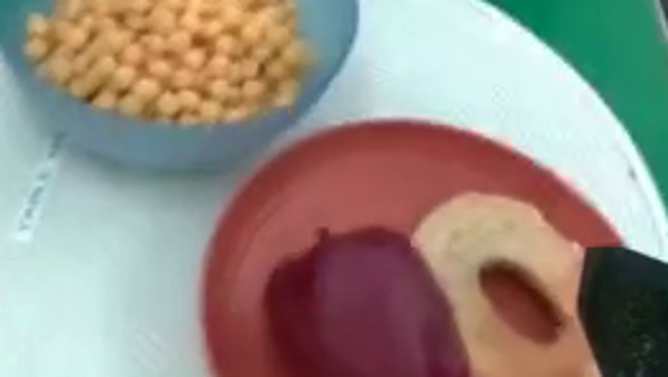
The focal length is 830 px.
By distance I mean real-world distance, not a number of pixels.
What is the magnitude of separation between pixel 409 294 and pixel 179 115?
134mm

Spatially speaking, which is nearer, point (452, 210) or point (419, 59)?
point (452, 210)

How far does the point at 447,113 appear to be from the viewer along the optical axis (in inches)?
18.07

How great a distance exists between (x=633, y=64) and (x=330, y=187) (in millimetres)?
232

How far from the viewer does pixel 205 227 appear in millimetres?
379

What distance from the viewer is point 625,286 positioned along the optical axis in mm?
104

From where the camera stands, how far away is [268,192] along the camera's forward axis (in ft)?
1.228

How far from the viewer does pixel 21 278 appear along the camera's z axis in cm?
34.5

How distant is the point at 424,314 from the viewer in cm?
31.5

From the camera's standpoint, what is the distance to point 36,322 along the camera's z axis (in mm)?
336

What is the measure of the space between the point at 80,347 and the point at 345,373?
4.41 inches

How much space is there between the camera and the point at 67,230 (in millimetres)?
362

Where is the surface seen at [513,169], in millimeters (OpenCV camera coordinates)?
(84, -10, 411)

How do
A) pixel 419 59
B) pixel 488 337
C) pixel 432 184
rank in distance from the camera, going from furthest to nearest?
pixel 419 59
pixel 432 184
pixel 488 337

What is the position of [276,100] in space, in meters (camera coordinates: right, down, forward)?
(-0.028, -0.042, 0.393)

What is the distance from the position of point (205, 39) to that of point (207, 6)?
1.8cm

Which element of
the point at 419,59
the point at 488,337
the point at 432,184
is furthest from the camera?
the point at 419,59

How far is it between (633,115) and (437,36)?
11.9cm

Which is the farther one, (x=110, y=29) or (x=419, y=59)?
(x=419, y=59)

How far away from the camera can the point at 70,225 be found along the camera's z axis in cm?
36.3

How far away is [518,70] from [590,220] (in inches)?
4.66

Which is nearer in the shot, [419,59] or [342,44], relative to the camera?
[342,44]

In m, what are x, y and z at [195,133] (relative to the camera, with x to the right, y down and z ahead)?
(-0.057, -0.022, 0.333)
